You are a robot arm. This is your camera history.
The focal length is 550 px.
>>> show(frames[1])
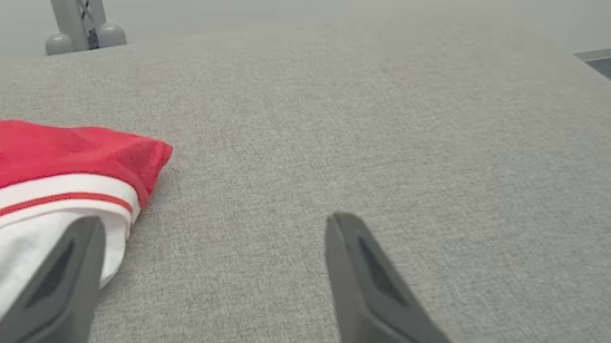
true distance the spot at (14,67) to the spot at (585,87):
41.5 centimetres
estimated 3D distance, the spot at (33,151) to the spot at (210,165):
10.0 centimetres
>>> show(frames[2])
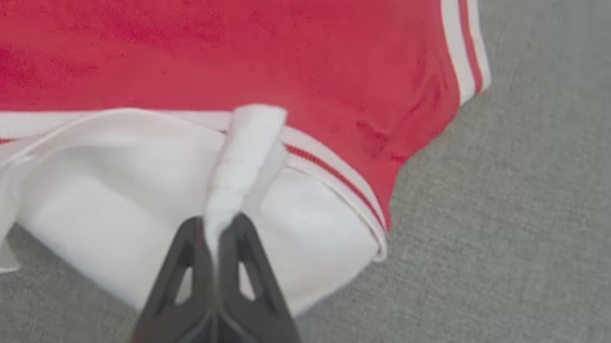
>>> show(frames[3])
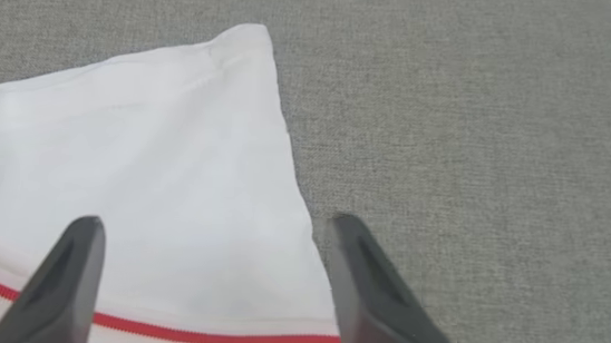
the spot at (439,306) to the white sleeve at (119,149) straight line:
12.0 centimetres
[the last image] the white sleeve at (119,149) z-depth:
18.5 centimetres
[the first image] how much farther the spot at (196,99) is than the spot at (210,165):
5.7 centimetres
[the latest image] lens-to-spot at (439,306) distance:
18.8 centimetres
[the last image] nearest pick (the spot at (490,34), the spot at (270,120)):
the spot at (270,120)
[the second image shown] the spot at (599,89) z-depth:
23.4 centimetres
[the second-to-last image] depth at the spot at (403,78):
20.3 centimetres
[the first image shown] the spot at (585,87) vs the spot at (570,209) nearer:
the spot at (570,209)
